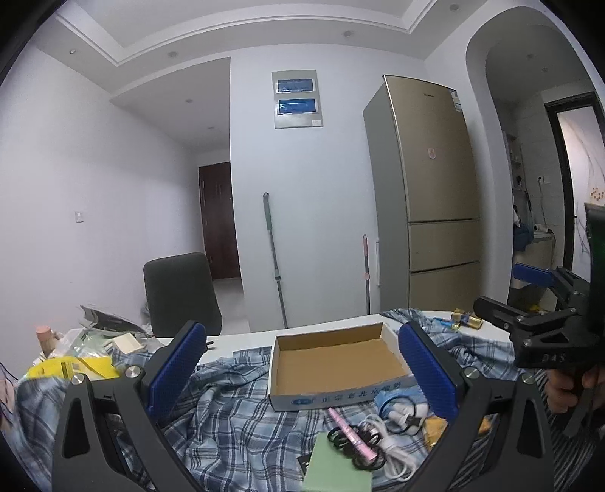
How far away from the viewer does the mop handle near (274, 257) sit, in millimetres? Looks like 1519 mm.
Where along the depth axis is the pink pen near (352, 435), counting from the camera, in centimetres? It's roughly 19.2 cm from the lens.
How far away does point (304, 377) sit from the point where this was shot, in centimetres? Roughly 37.9 cm from the viewpoint.
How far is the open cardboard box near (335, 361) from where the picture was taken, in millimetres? About 418 mm from the camera.
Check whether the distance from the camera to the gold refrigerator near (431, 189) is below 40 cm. No
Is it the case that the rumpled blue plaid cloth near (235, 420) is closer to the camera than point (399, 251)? Yes
